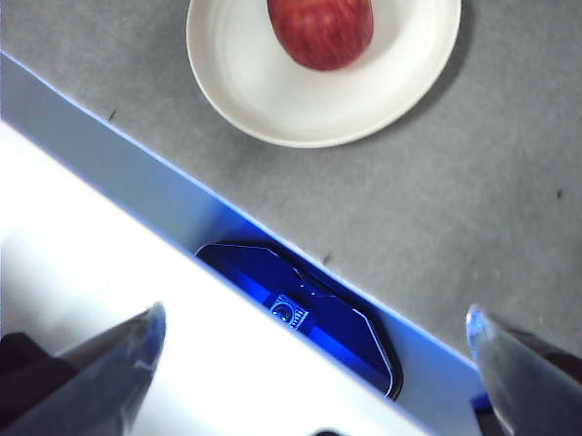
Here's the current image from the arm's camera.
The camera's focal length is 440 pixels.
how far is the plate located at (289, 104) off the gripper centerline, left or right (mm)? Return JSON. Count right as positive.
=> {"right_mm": -23}
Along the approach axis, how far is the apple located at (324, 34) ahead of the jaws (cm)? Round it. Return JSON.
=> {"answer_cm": 20}
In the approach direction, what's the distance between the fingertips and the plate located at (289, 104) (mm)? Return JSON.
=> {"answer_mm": 240}
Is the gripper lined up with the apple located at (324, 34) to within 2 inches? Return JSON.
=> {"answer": false}
